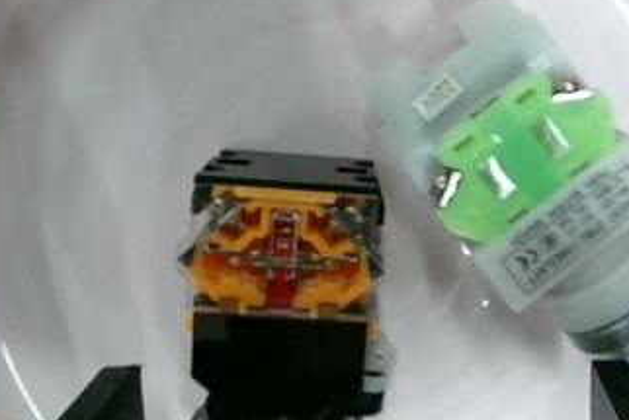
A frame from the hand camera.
**If I'm the end effector, what's the offset to the white dish at <24, 59> from my fingertips?
(A) 6.6 centimetres left, 6.9 centimetres down and 0.8 centimetres back (B) 6.6 centimetres right, 6.9 centimetres up and 0.8 centimetres back (C) 6.6 centimetres left, 6.9 centimetres up and 0.8 centimetres back (D) 6.6 centimetres right, 6.9 centimetres down and 0.8 centimetres back**
(C)

